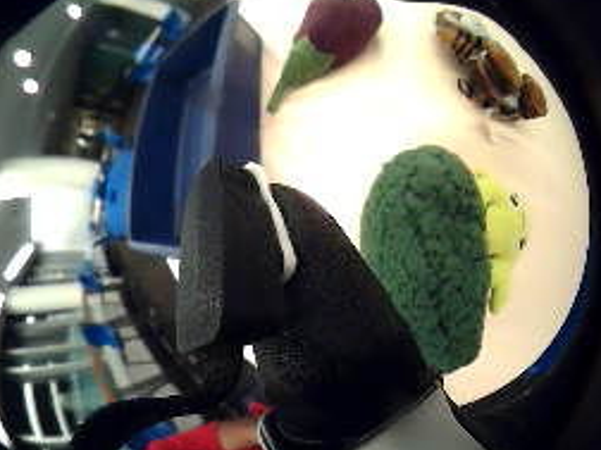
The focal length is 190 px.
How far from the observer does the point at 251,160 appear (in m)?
0.18

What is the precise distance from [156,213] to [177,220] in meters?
0.04

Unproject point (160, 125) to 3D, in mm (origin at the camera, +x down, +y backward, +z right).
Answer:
(-200, -257, -255)

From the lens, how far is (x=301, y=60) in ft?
0.53

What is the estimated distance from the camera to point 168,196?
0.27 metres

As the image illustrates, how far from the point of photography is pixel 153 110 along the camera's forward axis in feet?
0.79

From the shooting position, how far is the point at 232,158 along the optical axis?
154 millimetres

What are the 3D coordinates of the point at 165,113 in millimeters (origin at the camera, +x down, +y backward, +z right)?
(-232, -263, -253)

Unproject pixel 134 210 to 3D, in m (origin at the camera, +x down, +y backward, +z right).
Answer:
(-0.023, -0.222, -0.268)

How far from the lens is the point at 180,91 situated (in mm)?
287

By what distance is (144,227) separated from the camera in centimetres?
23.6

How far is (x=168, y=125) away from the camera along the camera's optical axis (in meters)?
0.27

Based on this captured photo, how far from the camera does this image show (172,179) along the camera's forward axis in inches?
11.15
